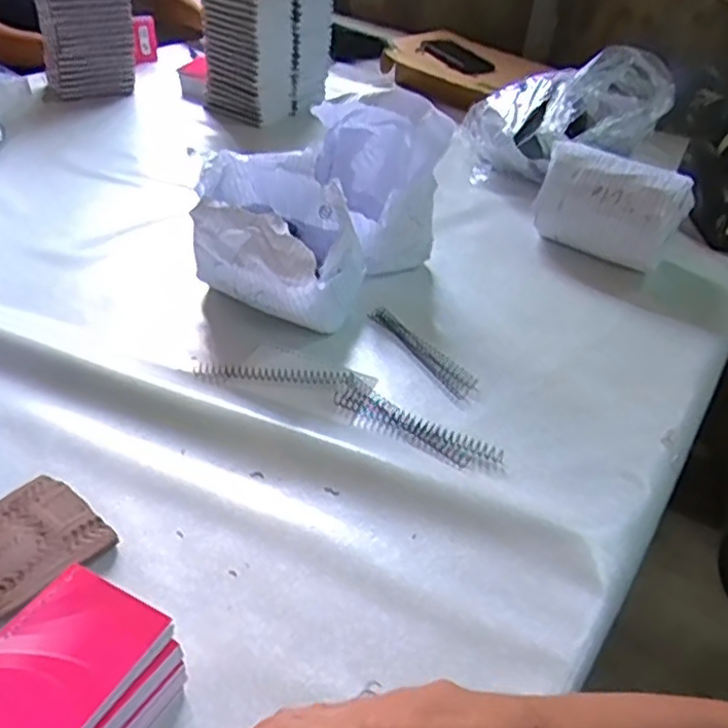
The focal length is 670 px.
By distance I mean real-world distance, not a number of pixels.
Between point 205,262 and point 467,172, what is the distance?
559 mm

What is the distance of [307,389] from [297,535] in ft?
0.535

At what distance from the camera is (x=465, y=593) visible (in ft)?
1.581

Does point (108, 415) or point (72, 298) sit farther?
point (72, 298)

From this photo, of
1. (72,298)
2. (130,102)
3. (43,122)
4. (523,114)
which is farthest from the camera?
(130,102)

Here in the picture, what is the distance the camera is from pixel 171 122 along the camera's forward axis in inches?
48.89

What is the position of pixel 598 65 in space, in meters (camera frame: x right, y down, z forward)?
(0.348, -0.442, 0.985)

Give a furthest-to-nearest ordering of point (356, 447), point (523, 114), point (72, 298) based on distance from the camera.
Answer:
point (523, 114), point (72, 298), point (356, 447)

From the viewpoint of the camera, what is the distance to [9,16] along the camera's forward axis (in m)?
1.351

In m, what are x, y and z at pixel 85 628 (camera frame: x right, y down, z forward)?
(-0.162, 0.154, 0.388)

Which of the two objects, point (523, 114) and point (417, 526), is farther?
point (523, 114)

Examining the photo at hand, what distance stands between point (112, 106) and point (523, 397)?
100.7cm

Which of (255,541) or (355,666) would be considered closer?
(355,666)

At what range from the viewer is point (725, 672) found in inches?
55.07

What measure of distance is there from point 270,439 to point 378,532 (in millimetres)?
128

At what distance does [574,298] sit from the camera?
81.0 centimetres

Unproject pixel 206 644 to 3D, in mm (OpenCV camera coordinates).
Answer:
(-103, 183, 436)

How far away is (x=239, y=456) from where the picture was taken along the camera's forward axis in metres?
0.564

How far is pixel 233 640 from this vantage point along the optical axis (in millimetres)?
439

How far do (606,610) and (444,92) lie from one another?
1.160 metres

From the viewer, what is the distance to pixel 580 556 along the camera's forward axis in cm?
51.3

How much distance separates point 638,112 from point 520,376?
615 millimetres

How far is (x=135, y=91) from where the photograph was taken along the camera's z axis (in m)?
1.276
